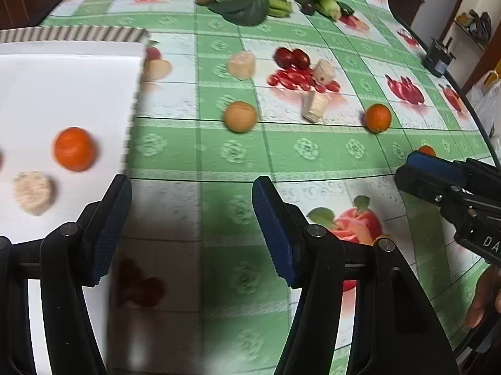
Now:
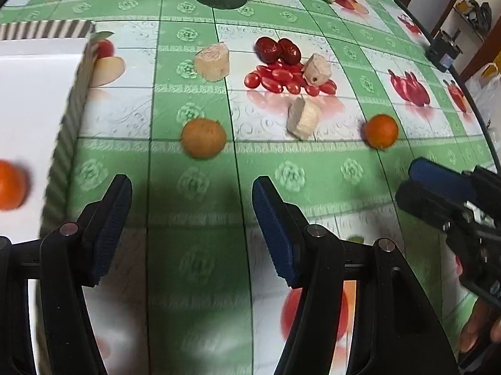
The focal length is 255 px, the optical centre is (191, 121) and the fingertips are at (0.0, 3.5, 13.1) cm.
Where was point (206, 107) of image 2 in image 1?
[239, 98]
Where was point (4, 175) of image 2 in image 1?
[80, 139]
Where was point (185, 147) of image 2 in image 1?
[225, 124]
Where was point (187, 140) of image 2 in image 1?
[228, 118]
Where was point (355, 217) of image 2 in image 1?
[361, 182]
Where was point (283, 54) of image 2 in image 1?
[296, 61]
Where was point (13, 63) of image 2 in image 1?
[70, 61]
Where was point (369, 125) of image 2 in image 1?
[367, 114]
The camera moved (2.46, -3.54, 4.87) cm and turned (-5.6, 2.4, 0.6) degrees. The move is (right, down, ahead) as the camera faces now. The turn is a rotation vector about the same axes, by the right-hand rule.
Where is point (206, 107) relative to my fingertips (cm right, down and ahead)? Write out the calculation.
Same point in image 1: (239, 98)
Lens distortion: small
Without the rotation = (239, 98) rotated by (5.6, -2.4, -0.6) degrees = (228, 72)
Parallax in y = 72 - 107 = -35 px
Pixels from centre = 72 - 121 = -49 px
Depth = (focal length × move down - pixels from centre × move ahead) / parallax = (255 × (-3.54) - (-49) × 4.87) / (-35) = (-902.7 - (-238.63)) / (-35) = -664.07 / (-35) = 19.0 cm
Right of the camera = (x - centre x) × depth / focal length = (206 - 191) × 19.0 / 255 = 1.1 cm
Down from the camera = (y - centre y) × depth / focal length = (107 - 121) × 19.0 / 255 = -1.0 cm
Offset = (right, down, depth) - fingertips = (1.1, -1.0, 19.0) - (0.0, 3.5, 13.1) = (1.1, -4.5, 5.9) cm
Is that point where the fingertips would close? no
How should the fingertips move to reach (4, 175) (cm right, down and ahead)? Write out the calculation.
Same point in image 1: (80, 139)
Lens distortion: too large to triangulate
Depth by eye ≈ 11.7 cm
Right of the camera ≈ -10.9 cm
Down from the camera ≈ 3.2 cm
Offset = (right, down, depth) - fingertips = (-10.9, 3.2, 11.7) - (0.0, 3.5, 13.1) = (-10.9, -0.3, -1.4) cm
Is that point where the fingertips would close? no
